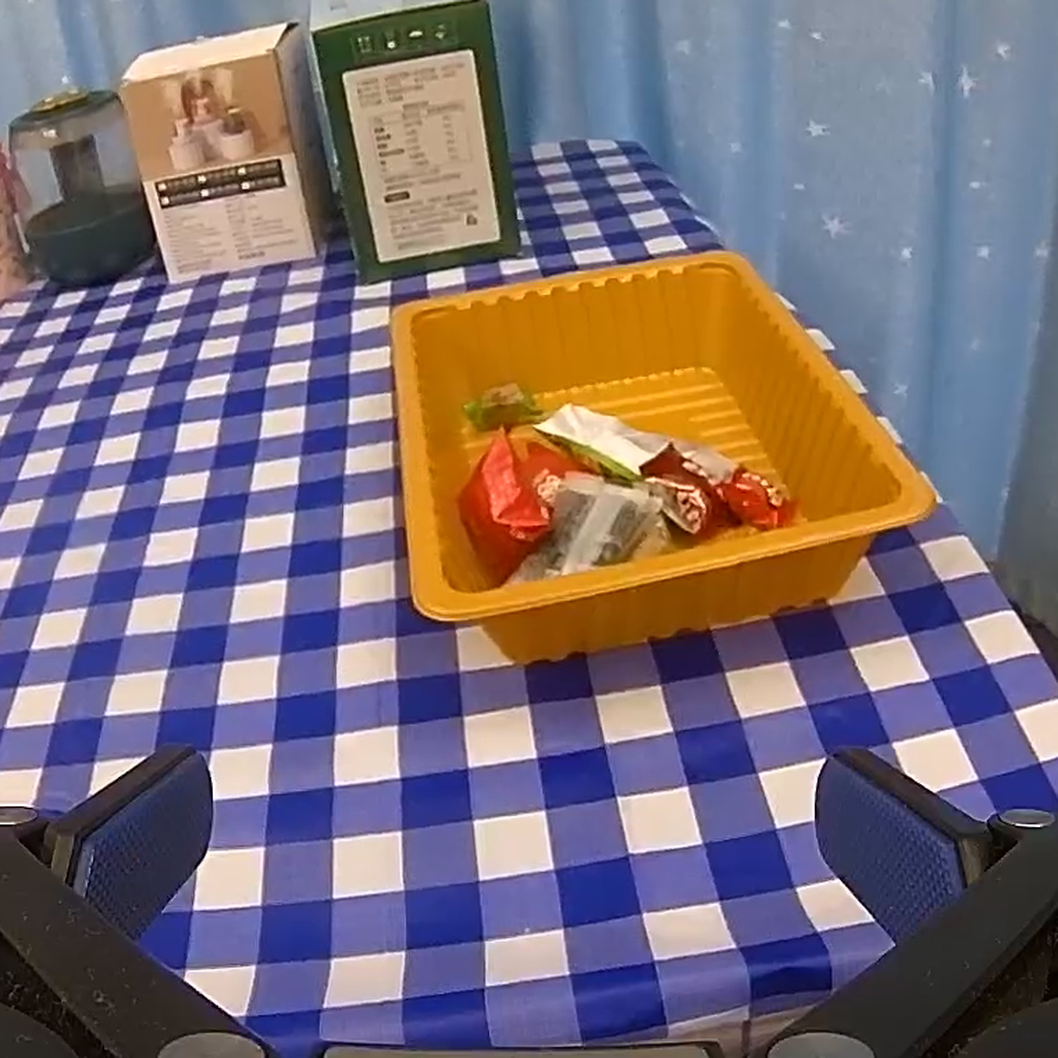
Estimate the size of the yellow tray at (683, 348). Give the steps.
Actual span ≈ 21.7 cm
Edges: (404, 494), (869, 412)
Span in pixels = √((869 − 404)² + (494 − 412)²) = 472 px
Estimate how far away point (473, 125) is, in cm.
72.6
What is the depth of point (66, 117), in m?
0.81
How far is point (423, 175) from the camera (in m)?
0.74
